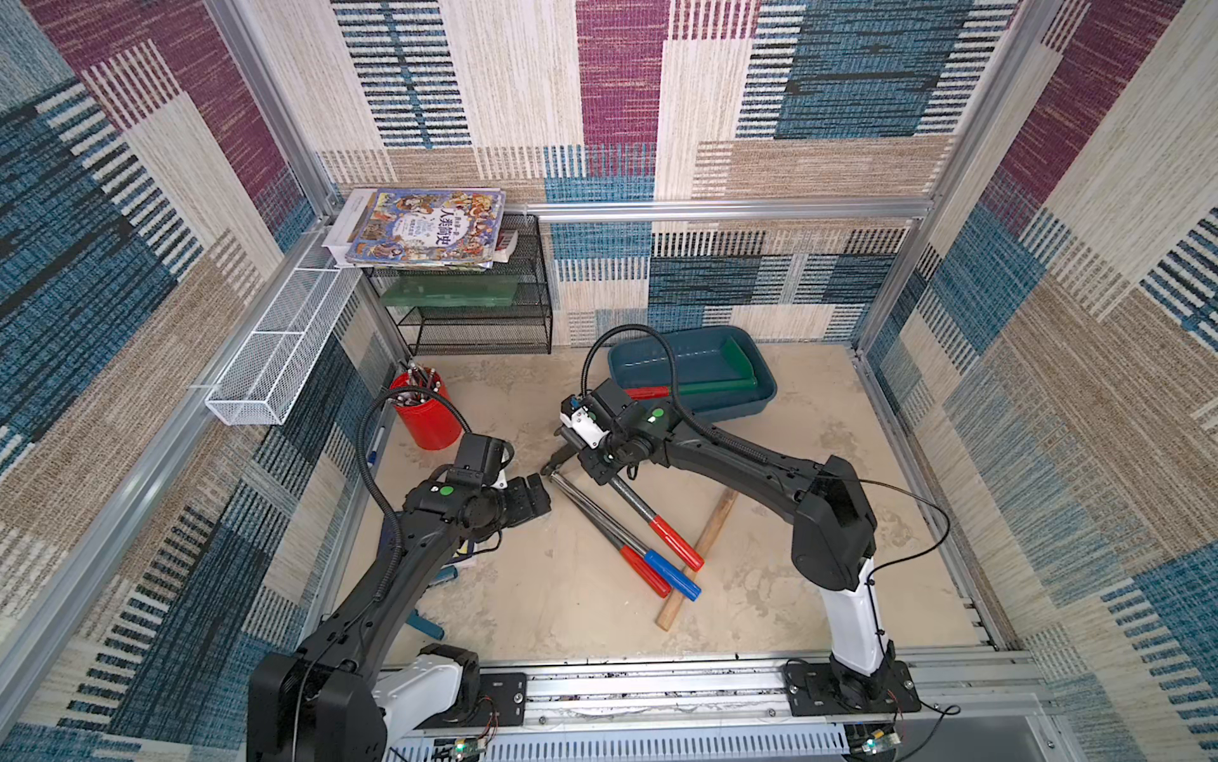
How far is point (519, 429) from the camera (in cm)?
108.0
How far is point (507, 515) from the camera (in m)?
0.72
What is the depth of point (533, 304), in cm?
98.2
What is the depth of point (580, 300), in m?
1.16
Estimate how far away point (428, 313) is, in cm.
117.2
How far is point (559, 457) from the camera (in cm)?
96.3
